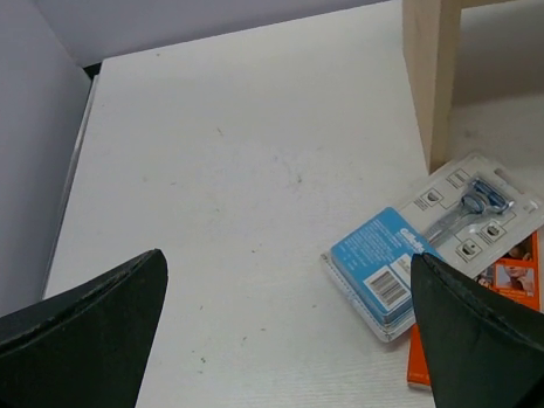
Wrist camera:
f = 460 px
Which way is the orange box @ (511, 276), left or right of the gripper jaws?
Right

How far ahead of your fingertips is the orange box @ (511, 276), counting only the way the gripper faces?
4.7 inches

